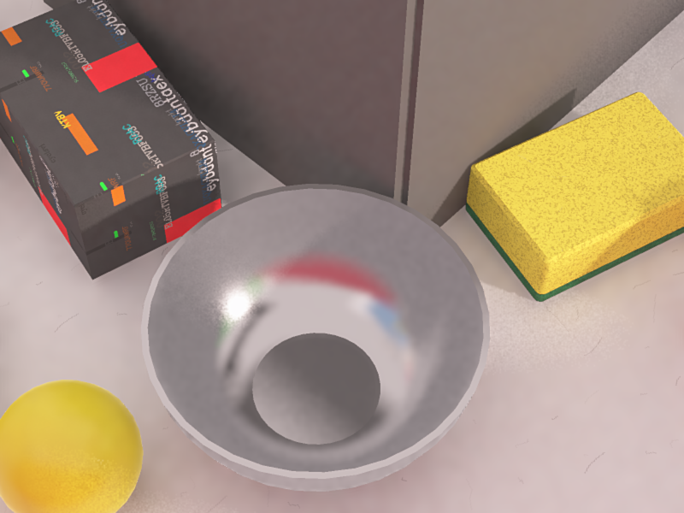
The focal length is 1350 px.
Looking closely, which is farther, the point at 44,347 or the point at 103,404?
the point at 44,347

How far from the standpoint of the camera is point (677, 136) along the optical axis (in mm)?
707

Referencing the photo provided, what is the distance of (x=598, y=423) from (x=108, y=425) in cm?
23.5

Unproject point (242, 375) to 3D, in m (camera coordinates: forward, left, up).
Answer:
(0.657, 0.048, -0.058)

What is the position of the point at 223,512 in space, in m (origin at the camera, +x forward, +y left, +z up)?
(0.621, 0.054, -0.118)

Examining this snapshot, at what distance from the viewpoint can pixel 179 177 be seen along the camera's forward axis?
26.53 inches

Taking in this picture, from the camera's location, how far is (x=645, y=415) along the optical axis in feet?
2.143

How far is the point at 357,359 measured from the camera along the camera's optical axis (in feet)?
2.181

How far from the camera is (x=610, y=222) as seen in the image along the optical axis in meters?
0.674

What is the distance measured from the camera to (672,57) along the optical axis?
0.791 metres

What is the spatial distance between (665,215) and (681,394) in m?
0.093

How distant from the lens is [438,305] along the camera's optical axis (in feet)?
2.132

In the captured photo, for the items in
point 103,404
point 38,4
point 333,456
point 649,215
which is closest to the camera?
point 103,404

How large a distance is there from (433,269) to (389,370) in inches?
2.16

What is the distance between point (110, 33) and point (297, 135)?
4.54 inches

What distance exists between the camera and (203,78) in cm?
72.3

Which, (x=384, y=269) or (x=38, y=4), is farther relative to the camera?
(x=38, y=4)

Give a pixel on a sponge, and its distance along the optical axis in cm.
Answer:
[582, 195], 68.4 cm
